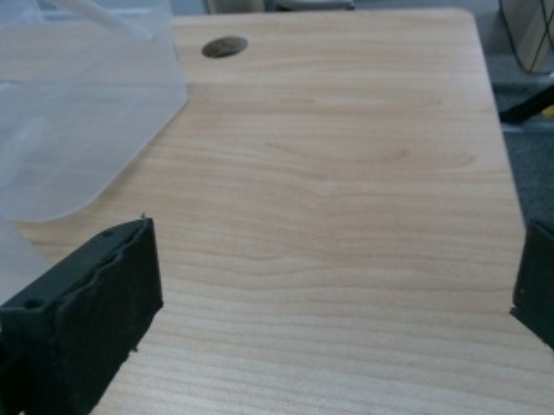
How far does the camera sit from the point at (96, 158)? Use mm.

approx. 249 mm

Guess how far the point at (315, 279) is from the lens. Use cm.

approx. 19.5 cm

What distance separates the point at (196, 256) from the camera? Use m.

approx. 0.218 m

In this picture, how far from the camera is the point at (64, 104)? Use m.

approx. 0.225 m

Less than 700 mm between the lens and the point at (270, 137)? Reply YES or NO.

YES

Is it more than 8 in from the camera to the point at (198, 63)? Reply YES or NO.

YES

